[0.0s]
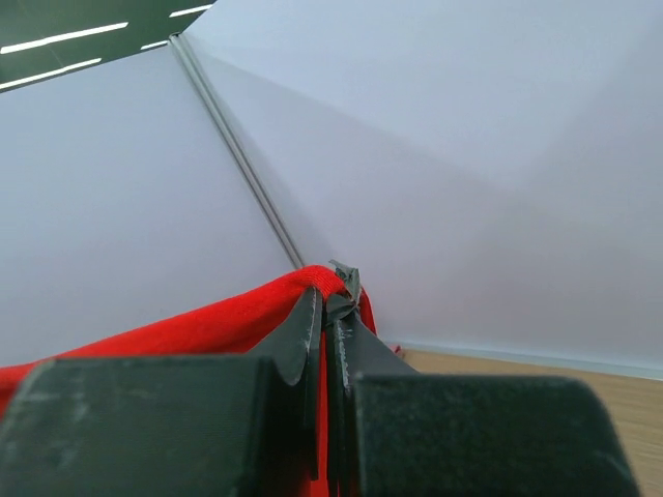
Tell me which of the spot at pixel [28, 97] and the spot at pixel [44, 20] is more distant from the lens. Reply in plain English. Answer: Checking the spot at pixel [28, 97] against the spot at pixel [44, 20], the farther from the camera turns out to be the spot at pixel [44, 20].
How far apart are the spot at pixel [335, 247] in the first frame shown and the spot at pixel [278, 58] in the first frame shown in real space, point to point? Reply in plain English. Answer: Between the spot at pixel [335, 247] in the first frame shown and the spot at pixel [278, 58] in the first frame shown, the distance is 472 mm.
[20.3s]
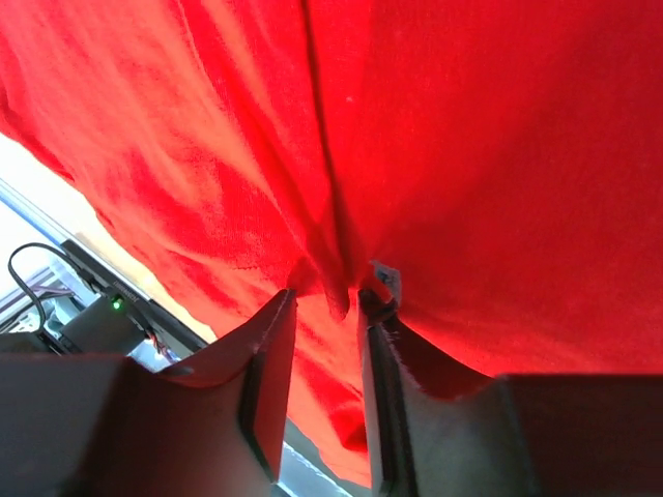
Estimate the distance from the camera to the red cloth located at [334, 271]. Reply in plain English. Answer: From the look of it, the red cloth located at [334, 271] is 131 mm from the camera.
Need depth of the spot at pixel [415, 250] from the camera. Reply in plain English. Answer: The depth at the spot at pixel [415, 250] is 113 mm.
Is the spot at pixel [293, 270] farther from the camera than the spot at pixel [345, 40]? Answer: Yes
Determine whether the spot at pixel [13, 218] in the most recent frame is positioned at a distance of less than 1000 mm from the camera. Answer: Yes
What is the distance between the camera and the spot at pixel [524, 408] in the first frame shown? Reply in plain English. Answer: From the lens, the spot at pixel [524, 408] in the first frame shown is about 32 mm away.
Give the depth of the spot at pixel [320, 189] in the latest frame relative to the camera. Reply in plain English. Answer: The camera sees the spot at pixel [320, 189] in the latest frame at a depth of 116 mm.
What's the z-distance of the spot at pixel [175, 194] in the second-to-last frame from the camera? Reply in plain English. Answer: The z-distance from the camera to the spot at pixel [175, 194] in the second-to-last frame is 952 mm.
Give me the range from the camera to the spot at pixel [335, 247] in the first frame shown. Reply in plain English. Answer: The picture puts the spot at pixel [335, 247] in the first frame shown at a depth of 1069 mm.
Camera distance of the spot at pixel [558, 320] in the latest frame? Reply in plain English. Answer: In camera coordinates, the spot at pixel [558, 320] in the latest frame has a depth of 100 mm.
